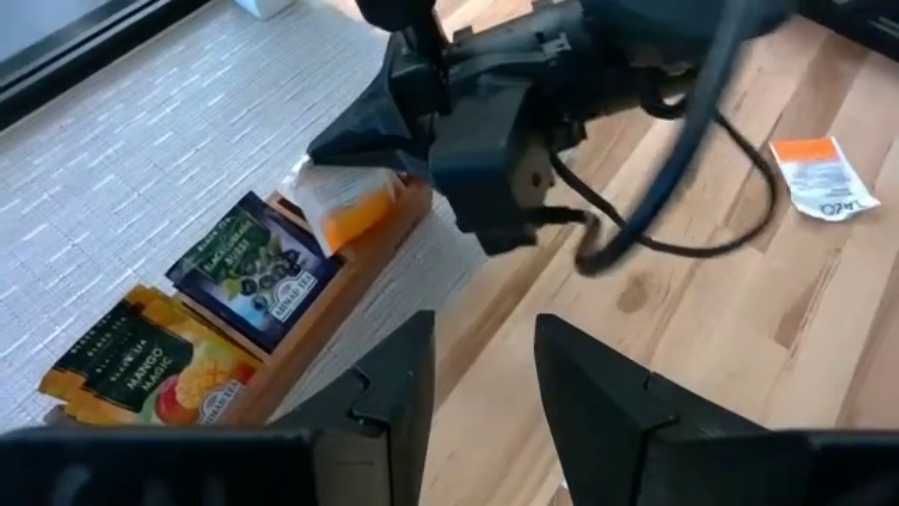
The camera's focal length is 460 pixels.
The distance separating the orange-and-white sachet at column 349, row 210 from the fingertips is 19.4 cm.
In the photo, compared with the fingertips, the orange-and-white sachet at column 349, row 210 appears higher.
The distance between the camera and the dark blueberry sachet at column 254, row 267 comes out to 26.8 cm.
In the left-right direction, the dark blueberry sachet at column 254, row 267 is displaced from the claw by 12.8 cm to the left.
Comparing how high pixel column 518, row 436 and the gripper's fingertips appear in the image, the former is lower.
